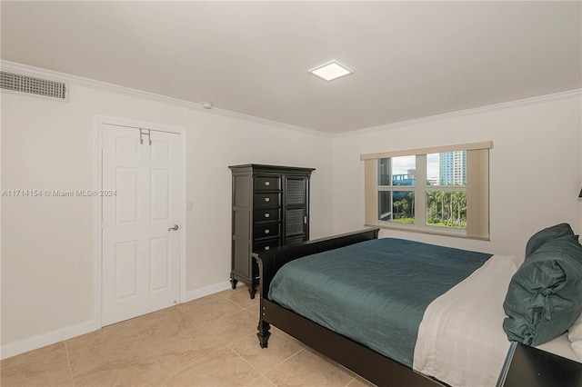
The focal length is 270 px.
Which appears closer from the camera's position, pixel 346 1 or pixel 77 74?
pixel 346 1

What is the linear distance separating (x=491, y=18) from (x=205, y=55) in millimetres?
2044

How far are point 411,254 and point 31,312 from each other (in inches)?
145

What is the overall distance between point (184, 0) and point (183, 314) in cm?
299

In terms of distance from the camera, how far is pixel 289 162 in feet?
15.3

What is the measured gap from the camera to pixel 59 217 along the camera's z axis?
2633 mm

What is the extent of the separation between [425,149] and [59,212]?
454 centimetres

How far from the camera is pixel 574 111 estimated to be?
2990 millimetres

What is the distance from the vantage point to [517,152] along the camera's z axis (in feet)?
10.9

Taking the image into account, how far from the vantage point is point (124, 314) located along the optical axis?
9.81 ft

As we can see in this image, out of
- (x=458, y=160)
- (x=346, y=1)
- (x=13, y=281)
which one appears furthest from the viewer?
(x=458, y=160)

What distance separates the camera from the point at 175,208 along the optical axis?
3.41 m

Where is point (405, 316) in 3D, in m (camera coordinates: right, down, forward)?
(0.68, 0.73, 1.62)

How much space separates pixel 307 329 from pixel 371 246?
4.58ft

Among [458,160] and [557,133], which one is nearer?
[557,133]

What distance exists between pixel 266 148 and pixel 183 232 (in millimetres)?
1791

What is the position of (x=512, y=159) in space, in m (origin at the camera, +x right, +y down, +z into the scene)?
(2.71, -0.42, 3.35)

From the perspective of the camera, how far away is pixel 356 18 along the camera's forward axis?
1751 millimetres

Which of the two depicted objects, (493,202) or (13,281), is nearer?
(13,281)

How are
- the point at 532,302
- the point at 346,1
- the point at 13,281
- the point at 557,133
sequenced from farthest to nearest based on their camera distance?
1. the point at 557,133
2. the point at 13,281
3. the point at 346,1
4. the point at 532,302

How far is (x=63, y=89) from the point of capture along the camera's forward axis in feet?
8.57

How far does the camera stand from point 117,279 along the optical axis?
2971mm

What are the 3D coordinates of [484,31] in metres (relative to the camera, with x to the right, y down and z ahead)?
(1.32, -1.11, 1.87)
